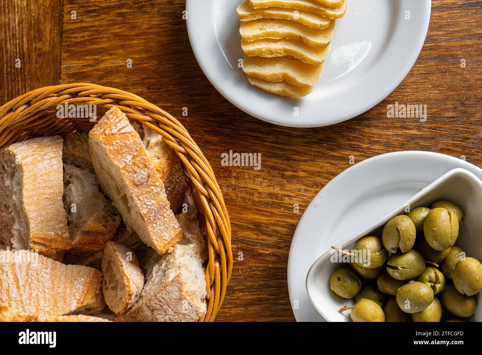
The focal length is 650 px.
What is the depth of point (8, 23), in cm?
47.7
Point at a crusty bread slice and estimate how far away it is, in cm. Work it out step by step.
Position in the image: (132, 181)
Endpoints: (101, 119), (167, 250)
Span in the image = sqrt((167 - 101)**2 + (250 - 119)**2) = 147 px
Real span ~ 8.9 cm
Distance from the camera = focal length * real span / span in the image = 650 * 8.9 / 147 = 39.4 cm
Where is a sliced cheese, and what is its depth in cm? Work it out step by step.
Position in the image: (286, 31)
Endpoints: (240, 27), (332, 35)
Span in the image = sqrt((332 - 240)**2 + (35 - 27)**2) = 92 px
Real span ~ 6.3 cm
Distance from the camera = focal length * real span / span in the image = 650 * 6.3 / 92 = 44.5 cm
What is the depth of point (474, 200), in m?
0.405
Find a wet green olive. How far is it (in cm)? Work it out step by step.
Position in the image: (441, 228)
Endpoints: (440, 250), (441, 207)
Span in the image = sqrt((441 - 440)**2 + (250 - 207)**2) = 43 px
Real span ~ 2.6 cm
Distance from the camera = focal length * real span / span in the image = 650 * 2.6 / 43 = 39.3 cm
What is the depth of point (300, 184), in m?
0.467
